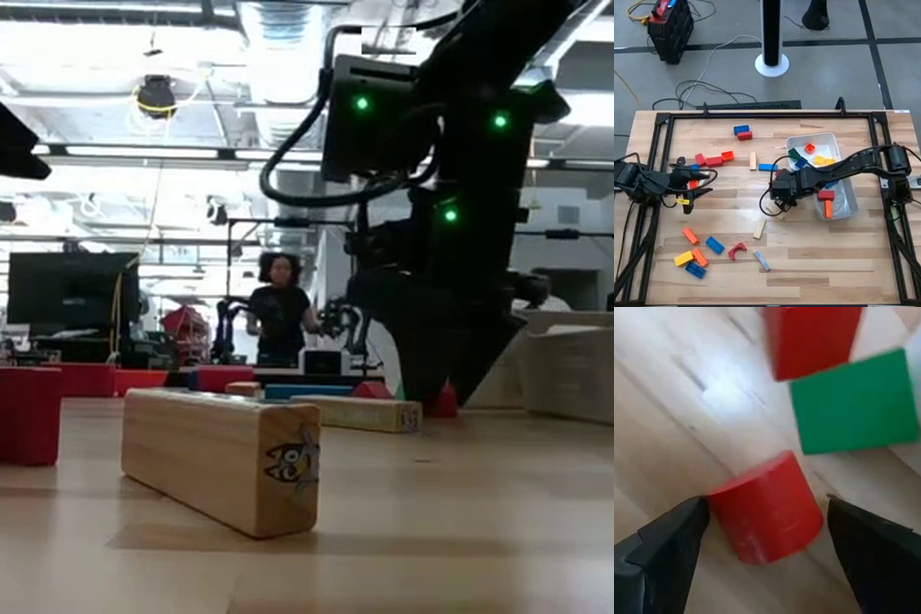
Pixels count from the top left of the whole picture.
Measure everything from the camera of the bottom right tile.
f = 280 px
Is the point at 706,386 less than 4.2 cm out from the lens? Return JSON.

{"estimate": false}

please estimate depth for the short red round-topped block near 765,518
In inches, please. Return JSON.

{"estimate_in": 3.6}

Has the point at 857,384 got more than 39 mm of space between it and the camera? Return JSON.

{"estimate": true}

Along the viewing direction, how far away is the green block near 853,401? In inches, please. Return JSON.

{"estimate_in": 3.9}

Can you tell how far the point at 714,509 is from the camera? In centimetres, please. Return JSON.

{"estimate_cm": 10.0}

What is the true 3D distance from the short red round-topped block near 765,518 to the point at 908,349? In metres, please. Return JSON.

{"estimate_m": 0.090}

